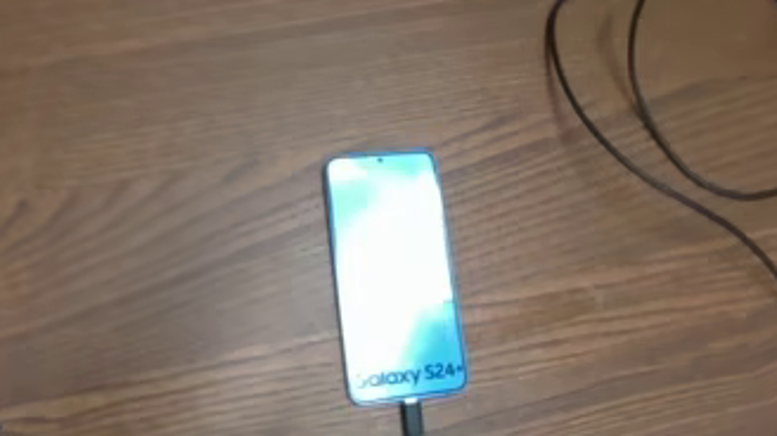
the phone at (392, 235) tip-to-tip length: 15.7 cm
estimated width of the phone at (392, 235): 7.6 cm
